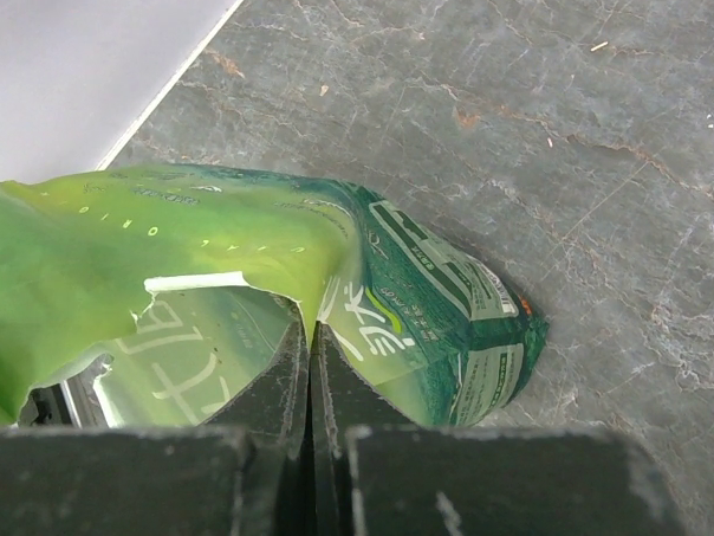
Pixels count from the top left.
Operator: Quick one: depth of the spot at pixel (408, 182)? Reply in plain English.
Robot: In this image, the depth of the spot at pixel (408, 182) is roughly 14.7 inches.
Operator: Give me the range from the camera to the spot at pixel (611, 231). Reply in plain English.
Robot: From where the picture was taken, the spot at pixel (611, 231) is about 12.2 inches away.
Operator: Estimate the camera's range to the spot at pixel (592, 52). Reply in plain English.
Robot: Along the camera's viewing axis, the spot at pixel (592, 52) is 13.0 inches out.
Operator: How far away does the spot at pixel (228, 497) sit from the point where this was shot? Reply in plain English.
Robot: From the viewpoint of this photo, the spot at pixel (228, 497) is 1.2 inches away.
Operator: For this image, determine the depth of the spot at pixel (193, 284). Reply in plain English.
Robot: The spot at pixel (193, 284) lies at roughly 6.0 inches from the camera.
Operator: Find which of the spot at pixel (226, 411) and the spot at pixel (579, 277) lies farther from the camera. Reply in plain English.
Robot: Of the pair the spot at pixel (226, 411) and the spot at pixel (579, 277), the one farther out is the spot at pixel (579, 277).
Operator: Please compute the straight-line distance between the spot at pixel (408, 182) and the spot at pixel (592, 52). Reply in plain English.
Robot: A straight line from the spot at pixel (408, 182) to the spot at pixel (592, 52) would be 5.5 inches long.
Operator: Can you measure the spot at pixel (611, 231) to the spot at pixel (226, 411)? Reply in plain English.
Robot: The spot at pixel (611, 231) and the spot at pixel (226, 411) sit about 11.3 inches from each other.
